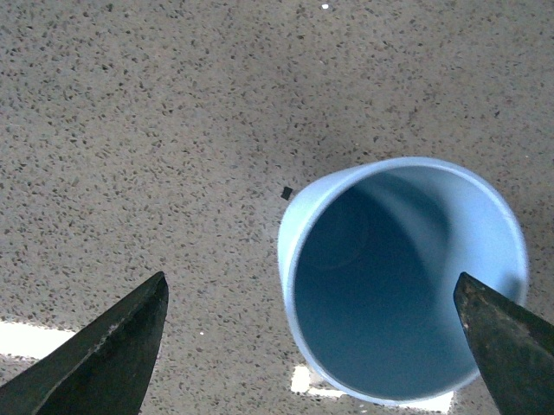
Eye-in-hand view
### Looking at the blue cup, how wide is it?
The width across the blue cup works out to 0.076 metres.

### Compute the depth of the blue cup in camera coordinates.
From the viewpoint of this photo, the blue cup is 0.200 metres away.

